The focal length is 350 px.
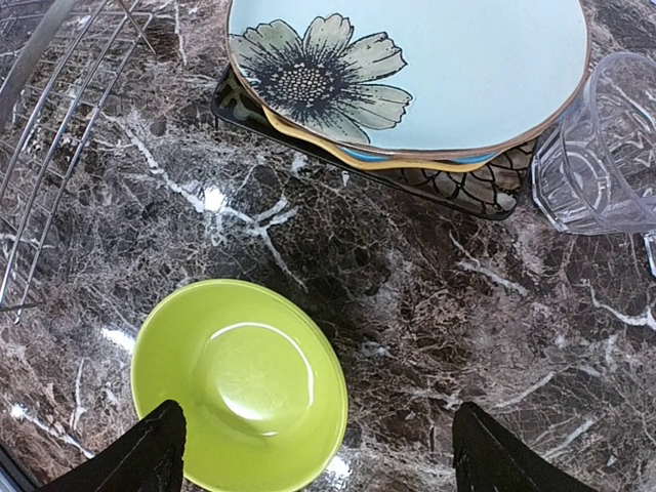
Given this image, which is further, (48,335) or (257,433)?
(48,335)

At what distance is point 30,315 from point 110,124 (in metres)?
0.18

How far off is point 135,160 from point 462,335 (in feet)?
0.83

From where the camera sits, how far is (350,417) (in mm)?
189

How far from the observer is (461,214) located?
0.634 feet

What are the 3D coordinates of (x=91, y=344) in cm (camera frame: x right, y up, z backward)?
(-17.2, -7.5, -22.2)

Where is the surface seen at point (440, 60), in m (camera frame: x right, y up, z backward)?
(0.059, 0.090, -0.147)

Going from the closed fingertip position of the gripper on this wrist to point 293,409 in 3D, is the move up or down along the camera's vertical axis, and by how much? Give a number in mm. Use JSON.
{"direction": "down", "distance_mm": 39}

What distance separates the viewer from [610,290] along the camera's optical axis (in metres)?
0.17

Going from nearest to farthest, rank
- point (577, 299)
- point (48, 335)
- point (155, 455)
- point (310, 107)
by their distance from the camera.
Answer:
point (155, 455) < point (310, 107) < point (577, 299) < point (48, 335)

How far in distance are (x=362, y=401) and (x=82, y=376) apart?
8.42 inches

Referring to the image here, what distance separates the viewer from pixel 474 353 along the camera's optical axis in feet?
0.60

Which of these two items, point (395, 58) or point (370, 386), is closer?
point (395, 58)

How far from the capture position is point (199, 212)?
8.61 inches

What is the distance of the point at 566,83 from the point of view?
0.393ft

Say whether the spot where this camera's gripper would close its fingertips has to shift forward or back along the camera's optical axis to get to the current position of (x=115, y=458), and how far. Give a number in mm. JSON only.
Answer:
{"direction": "back", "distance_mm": 34}

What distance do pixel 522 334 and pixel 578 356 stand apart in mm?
46

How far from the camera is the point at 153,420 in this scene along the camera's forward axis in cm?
7.7

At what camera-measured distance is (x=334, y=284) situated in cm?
20.0

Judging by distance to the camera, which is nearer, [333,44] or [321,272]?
[333,44]

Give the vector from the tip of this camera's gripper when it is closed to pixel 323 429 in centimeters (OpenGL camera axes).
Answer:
(0.2, -4.0, -6.7)

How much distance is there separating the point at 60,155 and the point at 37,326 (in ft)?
0.50

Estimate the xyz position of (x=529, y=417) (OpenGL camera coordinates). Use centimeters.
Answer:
(13.0, -10.5, -17.1)

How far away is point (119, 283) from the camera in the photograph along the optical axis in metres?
0.22

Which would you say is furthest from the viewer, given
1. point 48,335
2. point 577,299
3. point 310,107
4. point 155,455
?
point 48,335

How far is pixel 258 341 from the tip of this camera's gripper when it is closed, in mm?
102

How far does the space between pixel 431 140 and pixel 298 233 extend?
0.327ft
